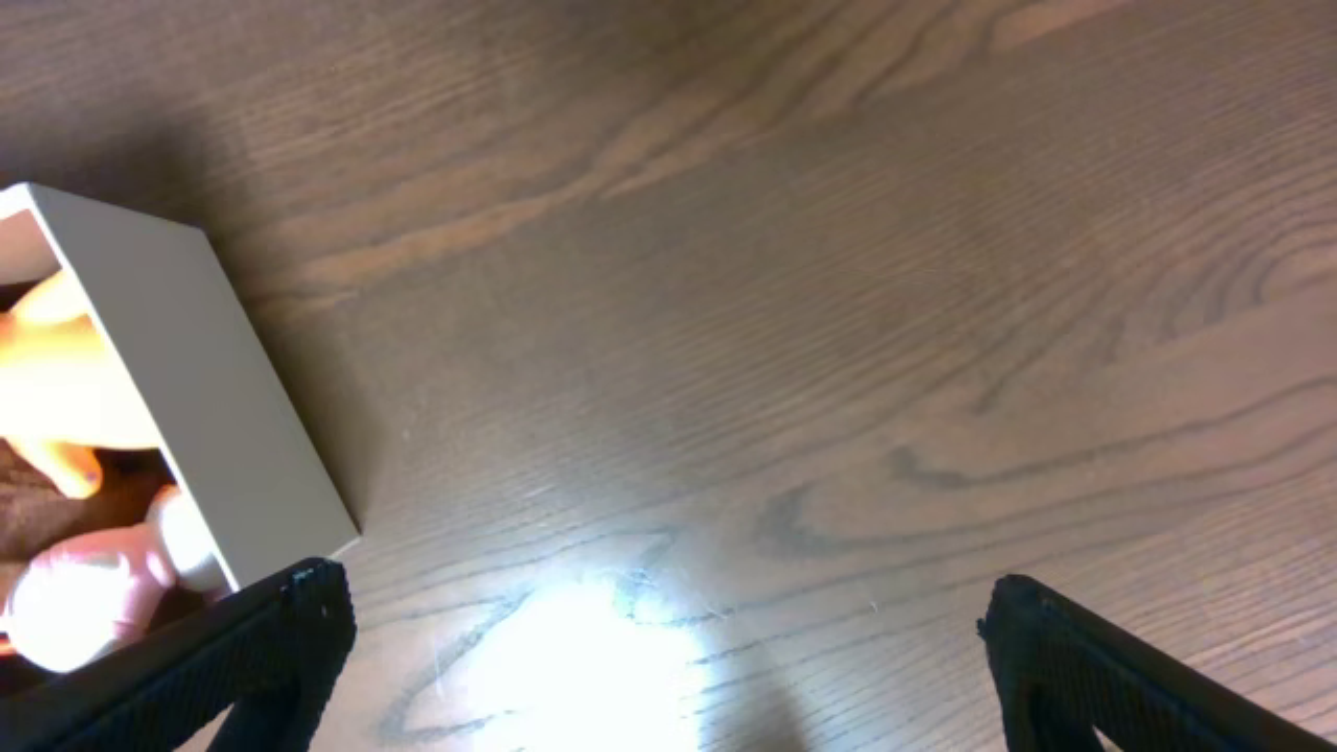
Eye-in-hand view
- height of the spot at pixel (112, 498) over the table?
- It's 4.4 cm up.
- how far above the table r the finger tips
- The drop is 26.8 cm.
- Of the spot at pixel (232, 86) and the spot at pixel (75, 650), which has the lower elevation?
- The spot at pixel (232, 86) is lower.
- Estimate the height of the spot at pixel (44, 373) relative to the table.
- Its height is 6.8 cm.
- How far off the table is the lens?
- It's 36.2 cm up.
